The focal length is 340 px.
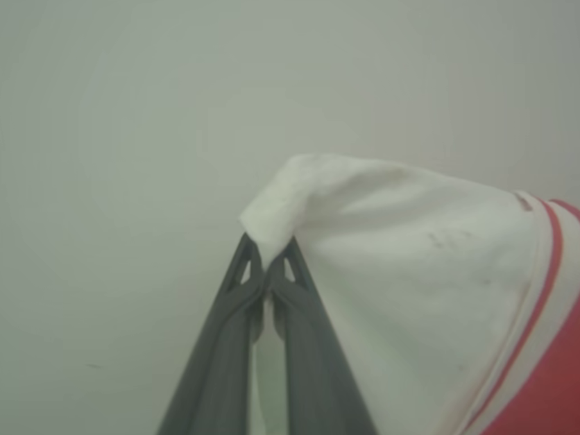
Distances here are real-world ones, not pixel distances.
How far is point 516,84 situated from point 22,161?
0.36 metres

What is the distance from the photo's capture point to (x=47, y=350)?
0.882 ft

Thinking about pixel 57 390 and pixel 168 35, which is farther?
pixel 57 390

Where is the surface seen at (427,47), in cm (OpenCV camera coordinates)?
(9.4, -11.7, 23.3)

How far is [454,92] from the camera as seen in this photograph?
243 millimetres

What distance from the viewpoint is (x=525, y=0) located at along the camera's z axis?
0.23 meters

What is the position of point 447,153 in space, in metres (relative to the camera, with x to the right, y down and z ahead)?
(0.116, -0.047, 0.253)

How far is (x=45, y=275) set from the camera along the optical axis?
0.25m

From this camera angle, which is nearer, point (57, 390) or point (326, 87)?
point (326, 87)

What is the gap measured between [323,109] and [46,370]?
0.30m

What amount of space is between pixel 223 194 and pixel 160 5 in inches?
4.98

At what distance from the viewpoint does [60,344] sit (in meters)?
0.27

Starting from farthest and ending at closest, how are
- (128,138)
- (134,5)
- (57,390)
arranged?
(57,390) → (128,138) → (134,5)

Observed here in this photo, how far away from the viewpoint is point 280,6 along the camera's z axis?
213 mm

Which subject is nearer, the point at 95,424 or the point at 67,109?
the point at 67,109

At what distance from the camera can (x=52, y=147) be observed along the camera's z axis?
9.09 inches

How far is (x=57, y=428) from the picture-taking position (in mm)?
288

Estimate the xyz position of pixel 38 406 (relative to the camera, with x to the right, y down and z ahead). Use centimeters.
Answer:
(-21.8, 16.4, 28.1)

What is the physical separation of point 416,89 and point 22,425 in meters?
0.43

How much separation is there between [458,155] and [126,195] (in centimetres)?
24.7

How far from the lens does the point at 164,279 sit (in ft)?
0.86

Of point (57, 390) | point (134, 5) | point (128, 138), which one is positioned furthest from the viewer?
point (57, 390)

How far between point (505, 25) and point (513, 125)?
71 mm
